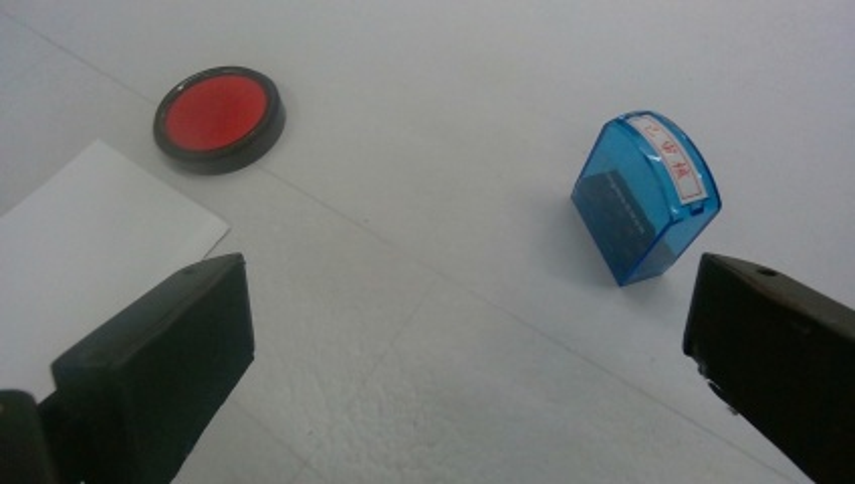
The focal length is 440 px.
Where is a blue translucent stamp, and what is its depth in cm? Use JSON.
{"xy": [646, 194], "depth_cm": 15.3}
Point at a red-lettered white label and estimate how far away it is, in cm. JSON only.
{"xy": [668, 148], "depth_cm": 14.8}
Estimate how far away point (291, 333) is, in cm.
18.8
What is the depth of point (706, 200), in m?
0.143
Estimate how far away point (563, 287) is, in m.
0.189
